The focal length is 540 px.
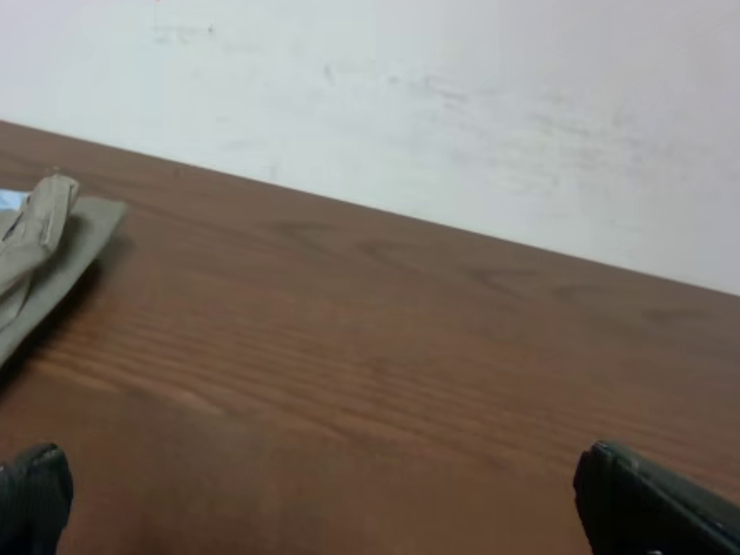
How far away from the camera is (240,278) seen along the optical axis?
43.6 cm

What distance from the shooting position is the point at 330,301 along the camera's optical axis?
443 millimetres

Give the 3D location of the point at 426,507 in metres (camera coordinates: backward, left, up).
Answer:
(-0.298, -0.031, -0.127)

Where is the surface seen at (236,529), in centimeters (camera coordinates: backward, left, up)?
(-25.6, 6.5, -12.2)

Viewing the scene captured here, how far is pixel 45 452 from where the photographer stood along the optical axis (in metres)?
0.083

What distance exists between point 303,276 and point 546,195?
0.308 meters

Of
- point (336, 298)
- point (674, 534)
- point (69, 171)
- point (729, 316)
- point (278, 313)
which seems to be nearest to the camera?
point (674, 534)

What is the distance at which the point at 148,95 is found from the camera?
56.0 centimetres

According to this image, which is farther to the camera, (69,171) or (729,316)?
(729,316)

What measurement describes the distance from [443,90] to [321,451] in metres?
0.396

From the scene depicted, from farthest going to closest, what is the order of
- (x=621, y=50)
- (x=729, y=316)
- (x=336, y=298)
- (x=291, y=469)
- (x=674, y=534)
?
(x=729, y=316)
(x=621, y=50)
(x=336, y=298)
(x=291, y=469)
(x=674, y=534)

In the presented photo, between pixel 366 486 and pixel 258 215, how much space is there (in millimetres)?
318

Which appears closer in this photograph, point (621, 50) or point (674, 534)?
point (674, 534)

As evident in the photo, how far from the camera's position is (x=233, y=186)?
0.575 m

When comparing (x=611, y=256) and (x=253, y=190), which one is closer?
(x=253, y=190)

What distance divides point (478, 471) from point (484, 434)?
3.5 cm

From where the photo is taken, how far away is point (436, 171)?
602 millimetres

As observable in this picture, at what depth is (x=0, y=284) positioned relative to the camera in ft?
0.872

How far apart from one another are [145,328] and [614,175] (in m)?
0.506

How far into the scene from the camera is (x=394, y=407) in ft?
1.177

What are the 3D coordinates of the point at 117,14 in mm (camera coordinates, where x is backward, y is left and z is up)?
(-520, 253, 264)

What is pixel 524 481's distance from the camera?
1.102 ft

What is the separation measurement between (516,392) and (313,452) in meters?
0.173
